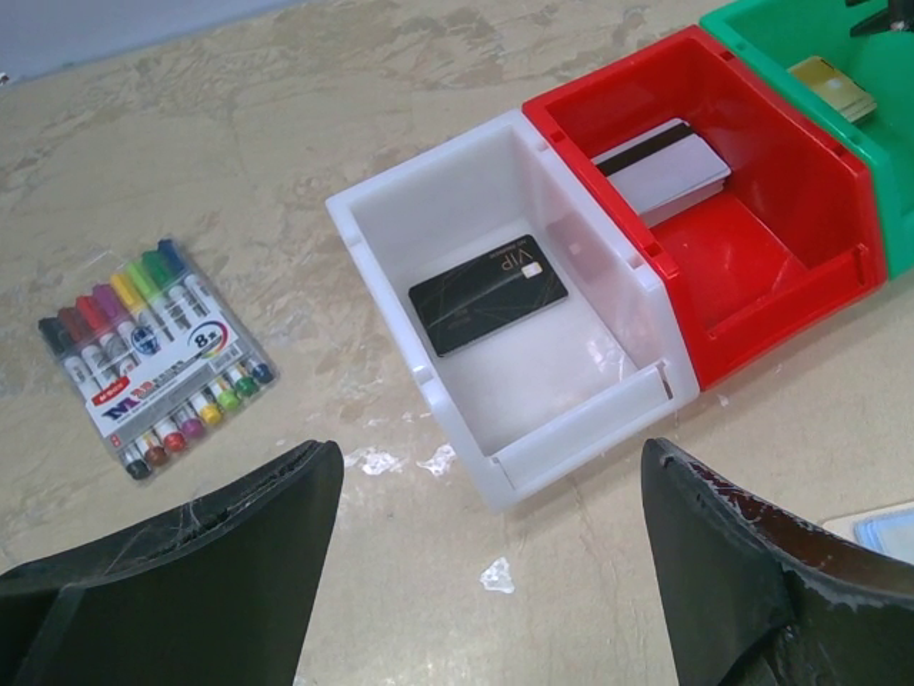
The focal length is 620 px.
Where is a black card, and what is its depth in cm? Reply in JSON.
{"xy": [504, 285], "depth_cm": 37.7}
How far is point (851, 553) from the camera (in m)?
0.079
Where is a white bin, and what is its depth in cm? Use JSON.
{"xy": [547, 392], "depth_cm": 34.5}
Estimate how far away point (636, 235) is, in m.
0.292
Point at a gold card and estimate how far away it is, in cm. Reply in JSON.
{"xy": [829, 75], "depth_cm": 41.2}
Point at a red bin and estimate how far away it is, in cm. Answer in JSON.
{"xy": [766, 256], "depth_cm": 36.7}
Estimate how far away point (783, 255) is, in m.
0.366
